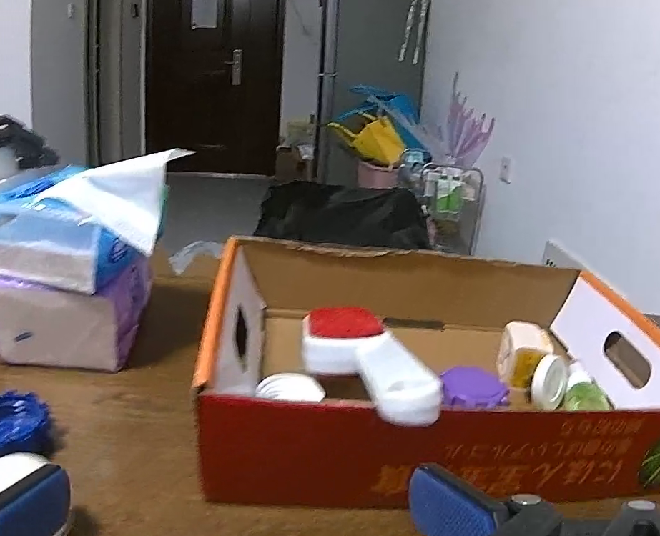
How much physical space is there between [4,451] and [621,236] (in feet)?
4.186

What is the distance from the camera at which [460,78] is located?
2296 millimetres

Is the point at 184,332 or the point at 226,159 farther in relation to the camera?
the point at 226,159

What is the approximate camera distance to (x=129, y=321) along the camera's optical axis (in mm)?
379

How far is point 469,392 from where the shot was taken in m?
0.349

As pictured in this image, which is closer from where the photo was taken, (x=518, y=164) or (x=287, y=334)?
(x=287, y=334)

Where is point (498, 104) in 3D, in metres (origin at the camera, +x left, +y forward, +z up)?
(-0.642, 1.885, 0.619)

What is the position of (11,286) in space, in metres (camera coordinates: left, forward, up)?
(0.216, 0.319, -0.008)

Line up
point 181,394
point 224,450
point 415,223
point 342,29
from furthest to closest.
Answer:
point 342,29 > point 415,223 > point 181,394 > point 224,450

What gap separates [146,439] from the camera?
292 millimetres

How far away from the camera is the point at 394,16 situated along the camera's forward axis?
2.739m

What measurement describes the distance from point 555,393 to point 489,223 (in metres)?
1.658

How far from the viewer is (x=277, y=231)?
57.10 inches

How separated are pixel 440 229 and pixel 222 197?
216.3 cm

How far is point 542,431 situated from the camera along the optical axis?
0.248 metres

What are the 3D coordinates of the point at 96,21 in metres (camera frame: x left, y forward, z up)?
(1.562, 3.272, 1.817)

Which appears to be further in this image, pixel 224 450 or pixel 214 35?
pixel 214 35

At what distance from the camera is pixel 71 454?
0.266 meters

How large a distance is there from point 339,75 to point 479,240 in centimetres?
133.4

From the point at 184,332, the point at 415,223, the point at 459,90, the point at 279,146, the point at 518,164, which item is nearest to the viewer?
the point at 184,332

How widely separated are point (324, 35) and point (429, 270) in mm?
2633

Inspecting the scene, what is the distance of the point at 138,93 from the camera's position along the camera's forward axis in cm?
421.4

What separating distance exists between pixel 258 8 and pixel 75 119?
207.1cm
